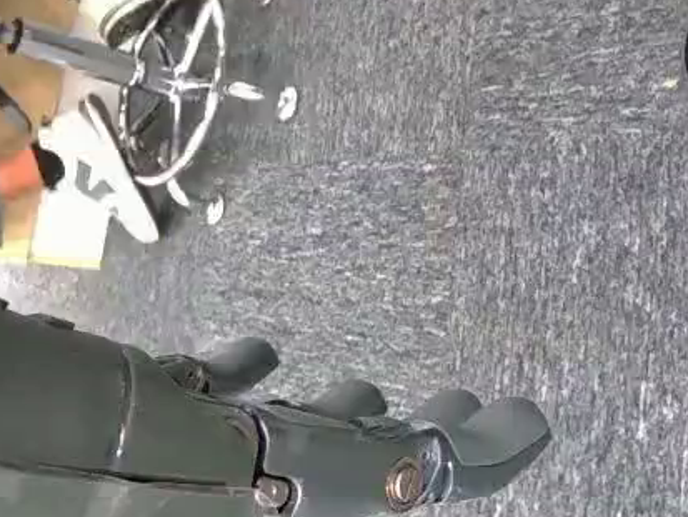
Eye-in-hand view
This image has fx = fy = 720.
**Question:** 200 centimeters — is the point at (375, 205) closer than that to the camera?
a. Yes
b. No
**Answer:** a

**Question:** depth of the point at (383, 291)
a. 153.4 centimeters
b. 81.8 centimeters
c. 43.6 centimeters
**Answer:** b

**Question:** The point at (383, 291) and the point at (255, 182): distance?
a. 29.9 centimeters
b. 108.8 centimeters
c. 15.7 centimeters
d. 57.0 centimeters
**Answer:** a

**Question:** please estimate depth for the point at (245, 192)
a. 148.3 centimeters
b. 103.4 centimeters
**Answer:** b

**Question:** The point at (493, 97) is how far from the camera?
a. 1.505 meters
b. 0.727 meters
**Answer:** b

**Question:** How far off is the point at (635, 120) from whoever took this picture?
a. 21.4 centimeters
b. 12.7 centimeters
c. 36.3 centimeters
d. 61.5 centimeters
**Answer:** d

